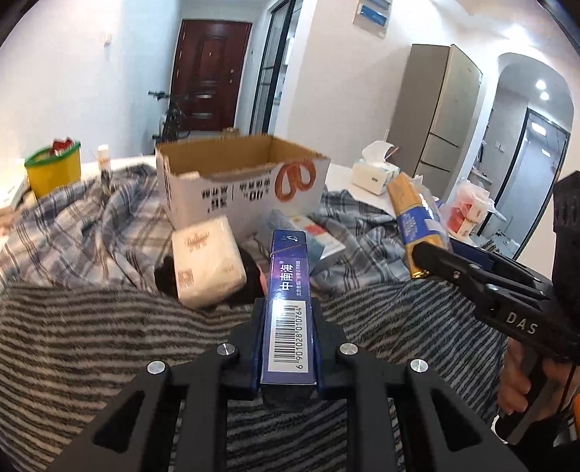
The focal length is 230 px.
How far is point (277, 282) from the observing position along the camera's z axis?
0.110 meters

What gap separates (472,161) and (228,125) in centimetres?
377.2

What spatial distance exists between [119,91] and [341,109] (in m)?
1.661

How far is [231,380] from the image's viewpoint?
2.45 inches

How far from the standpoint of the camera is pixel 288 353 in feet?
0.256

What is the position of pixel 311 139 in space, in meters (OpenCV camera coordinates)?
(0.166, -0.747, 1.683)

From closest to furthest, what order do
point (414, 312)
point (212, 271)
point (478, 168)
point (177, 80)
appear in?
point (212, 271) < point (414, 312) < point (478, 168) < point (177, 80)

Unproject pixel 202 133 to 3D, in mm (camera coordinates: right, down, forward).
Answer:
(-1501, -1792, 3562)

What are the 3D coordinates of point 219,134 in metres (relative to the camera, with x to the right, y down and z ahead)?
(-1.202, -1.742, 3.585)

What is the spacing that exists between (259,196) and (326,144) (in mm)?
1663

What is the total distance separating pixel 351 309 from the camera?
20.2cm

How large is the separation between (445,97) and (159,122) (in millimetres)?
3177

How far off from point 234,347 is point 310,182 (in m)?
0.269

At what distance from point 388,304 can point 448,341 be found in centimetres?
8.4

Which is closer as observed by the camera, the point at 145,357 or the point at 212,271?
the point at 145,357

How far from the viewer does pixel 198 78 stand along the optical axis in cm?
304.0

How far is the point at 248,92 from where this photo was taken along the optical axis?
2989 mm

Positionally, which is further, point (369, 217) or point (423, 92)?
point (423, 92)

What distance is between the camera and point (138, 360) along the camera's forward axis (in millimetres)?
102

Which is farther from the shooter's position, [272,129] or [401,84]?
[272,129]

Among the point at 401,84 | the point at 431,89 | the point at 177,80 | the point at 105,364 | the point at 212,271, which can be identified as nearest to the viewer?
the point at 105,364

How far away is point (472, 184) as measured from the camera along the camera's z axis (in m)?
0.414

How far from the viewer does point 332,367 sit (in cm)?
6.8
